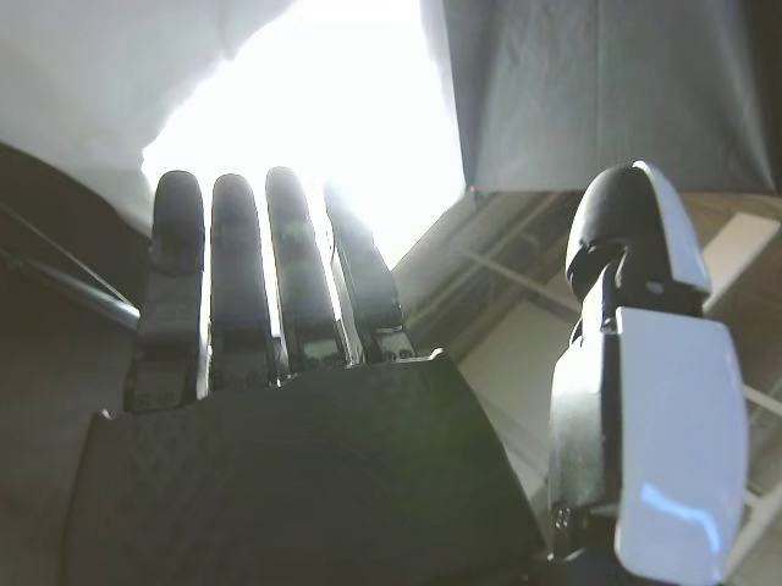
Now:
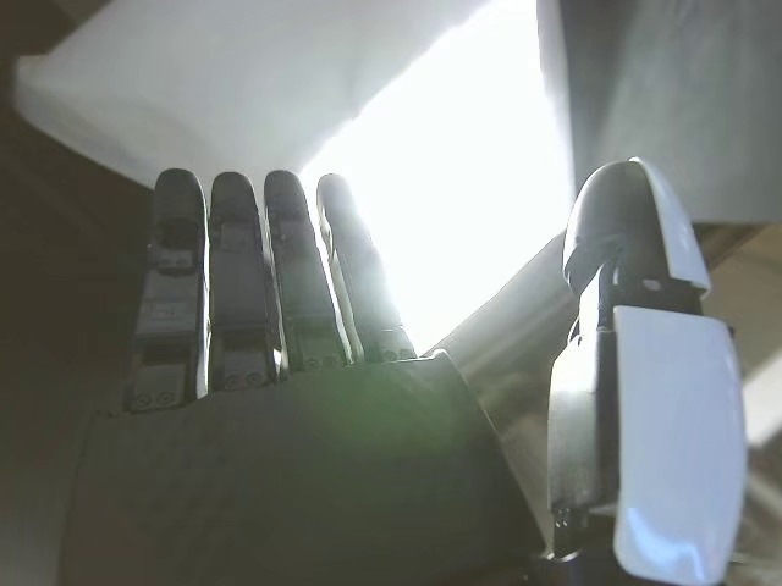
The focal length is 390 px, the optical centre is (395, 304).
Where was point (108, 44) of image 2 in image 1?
out of view
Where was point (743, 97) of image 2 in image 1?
[611, 75]
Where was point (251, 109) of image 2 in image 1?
[120, 29]
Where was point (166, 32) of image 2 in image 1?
out of view
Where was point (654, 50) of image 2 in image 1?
[539, 24]
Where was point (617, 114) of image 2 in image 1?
[507, 86]
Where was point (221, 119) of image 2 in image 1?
[82, 36]
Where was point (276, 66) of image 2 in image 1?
out of view
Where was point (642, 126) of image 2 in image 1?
[528, 99]
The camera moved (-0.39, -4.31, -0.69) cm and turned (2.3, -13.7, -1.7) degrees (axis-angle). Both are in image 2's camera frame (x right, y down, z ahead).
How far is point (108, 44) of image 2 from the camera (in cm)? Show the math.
Match in image 1: out of view, so can't triangulate
Estimated depth ~ 38.7 cm
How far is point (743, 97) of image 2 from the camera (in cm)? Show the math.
Match in image 1: (611, 75)
Lens distortion: too large to triangulate
Estimated depth ~ 58.3 cm
